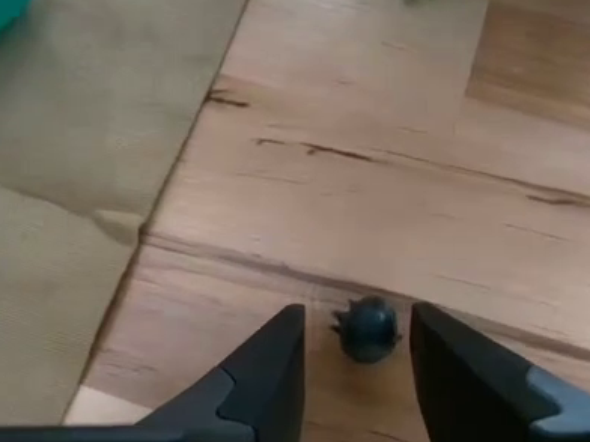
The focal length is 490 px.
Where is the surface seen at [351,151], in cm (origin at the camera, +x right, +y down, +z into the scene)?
(1.5, -1.9, 13.1)

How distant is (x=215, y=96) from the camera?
0.137 m

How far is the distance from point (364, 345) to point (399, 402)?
0.054ft

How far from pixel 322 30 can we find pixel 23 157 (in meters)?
0.090

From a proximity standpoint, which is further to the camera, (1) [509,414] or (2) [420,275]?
(2) [420,275]

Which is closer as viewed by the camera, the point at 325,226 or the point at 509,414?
the point at 509,414

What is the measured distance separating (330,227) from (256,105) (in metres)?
0.039

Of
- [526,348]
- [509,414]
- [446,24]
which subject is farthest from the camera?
[446,24]

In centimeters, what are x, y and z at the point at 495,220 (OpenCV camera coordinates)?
(5.2, 0.0, 12.4)

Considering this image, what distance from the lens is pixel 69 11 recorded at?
0.145 meters

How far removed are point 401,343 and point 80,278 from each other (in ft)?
0.271

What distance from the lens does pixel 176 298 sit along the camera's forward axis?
0.410ft

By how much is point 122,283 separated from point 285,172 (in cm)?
5.1

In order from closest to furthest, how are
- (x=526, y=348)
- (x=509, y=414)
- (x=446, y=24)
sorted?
(x=509, y=414) → (x=526, y=348) → (x=446, y=24)

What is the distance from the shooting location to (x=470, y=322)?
0.387 feet

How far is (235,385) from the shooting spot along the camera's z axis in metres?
0.067

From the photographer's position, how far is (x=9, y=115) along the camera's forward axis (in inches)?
5.50

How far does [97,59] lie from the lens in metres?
0.141

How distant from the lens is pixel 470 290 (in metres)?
0.121

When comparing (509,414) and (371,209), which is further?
(371,209)

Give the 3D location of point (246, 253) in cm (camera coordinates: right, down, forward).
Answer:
(-1.2, 0.8, 12.8)

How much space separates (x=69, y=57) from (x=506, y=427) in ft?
0.463

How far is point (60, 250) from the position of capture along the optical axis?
5.10 inches
